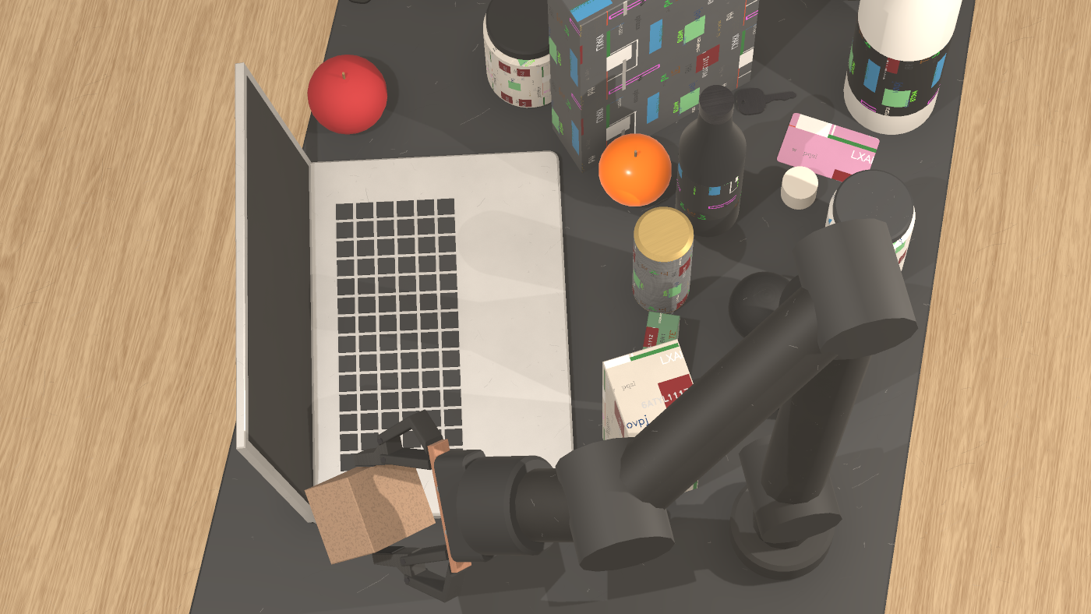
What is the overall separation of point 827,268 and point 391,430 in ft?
1.243

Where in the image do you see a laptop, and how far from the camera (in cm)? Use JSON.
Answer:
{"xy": [393, 303], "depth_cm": 252.0}

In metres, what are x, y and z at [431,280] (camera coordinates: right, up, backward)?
(-0.106, 0.025, -2.528)

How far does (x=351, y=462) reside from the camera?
246.4 cm

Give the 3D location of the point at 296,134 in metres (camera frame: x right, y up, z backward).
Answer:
(-0.316, 0.219, -3.461)

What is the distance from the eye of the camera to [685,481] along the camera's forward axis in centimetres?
194.4

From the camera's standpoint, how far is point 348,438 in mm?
2472

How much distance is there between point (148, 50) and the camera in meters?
3.508

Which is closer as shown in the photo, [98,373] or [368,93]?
[368,93]

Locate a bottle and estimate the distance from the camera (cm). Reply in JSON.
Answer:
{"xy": [711, 165], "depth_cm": 241.3}

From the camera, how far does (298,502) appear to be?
2.393 meters

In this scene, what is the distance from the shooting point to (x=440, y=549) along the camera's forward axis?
81.66 inches

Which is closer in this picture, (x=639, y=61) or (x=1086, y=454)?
(x=639, y=61)

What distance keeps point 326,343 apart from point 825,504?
50.6 cm

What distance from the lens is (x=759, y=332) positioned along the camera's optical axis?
1.919m

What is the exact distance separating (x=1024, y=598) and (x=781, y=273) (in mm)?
854

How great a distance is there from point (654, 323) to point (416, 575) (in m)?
0.459

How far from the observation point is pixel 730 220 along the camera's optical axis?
2.535 meters
